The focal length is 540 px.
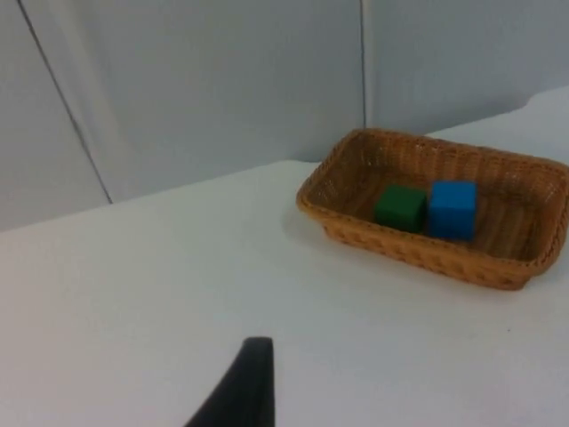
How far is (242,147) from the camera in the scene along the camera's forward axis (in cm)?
78.9

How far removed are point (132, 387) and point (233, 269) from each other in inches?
7.05

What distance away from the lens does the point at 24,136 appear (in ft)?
2.255

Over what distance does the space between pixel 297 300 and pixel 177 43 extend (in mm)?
342

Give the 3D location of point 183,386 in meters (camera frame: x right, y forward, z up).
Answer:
(-0.105, 0.552, -0.164)

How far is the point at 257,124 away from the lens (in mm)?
773

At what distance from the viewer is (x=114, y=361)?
584 millimetres

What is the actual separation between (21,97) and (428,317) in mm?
533

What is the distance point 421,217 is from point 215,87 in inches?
12.39

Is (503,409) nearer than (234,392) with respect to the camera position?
No

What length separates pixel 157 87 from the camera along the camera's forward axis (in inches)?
27.37

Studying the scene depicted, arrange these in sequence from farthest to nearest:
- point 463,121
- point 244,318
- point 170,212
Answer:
point 463,121, point 170,212, point 244,318

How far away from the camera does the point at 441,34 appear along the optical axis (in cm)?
76.6

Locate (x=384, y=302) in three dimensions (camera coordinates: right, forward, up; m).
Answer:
(0.107, 0.606, -0.087)

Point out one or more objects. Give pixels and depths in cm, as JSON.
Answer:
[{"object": "blue cube", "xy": [452, 210], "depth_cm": 61.8}, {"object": "green cube", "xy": [400, 206], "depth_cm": 62.8}, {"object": "basket", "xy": [498, 267], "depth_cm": 54.4}]

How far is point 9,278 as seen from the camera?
696mm

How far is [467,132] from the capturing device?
833 mm

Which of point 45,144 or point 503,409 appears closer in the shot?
point 503,409
